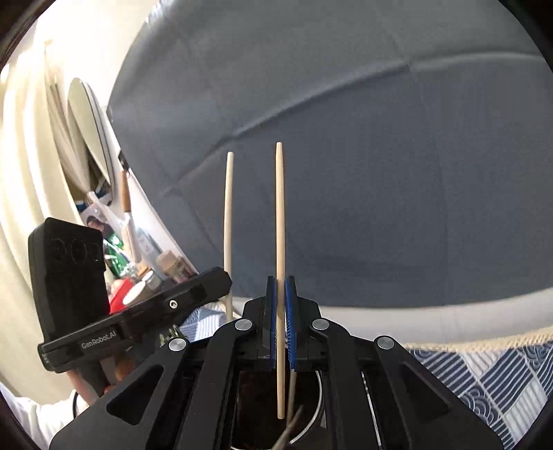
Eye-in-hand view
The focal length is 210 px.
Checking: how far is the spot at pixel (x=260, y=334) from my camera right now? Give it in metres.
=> ~0.078 metres.
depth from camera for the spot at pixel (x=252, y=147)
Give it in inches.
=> ~9.2 inches.
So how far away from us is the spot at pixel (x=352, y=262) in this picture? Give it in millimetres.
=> ~262 millimetres.
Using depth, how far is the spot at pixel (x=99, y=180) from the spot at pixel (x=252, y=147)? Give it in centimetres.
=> ~127.7 centimetres.
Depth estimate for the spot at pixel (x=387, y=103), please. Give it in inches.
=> ~5.4 inches.
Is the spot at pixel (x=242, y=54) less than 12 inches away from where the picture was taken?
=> Yes.
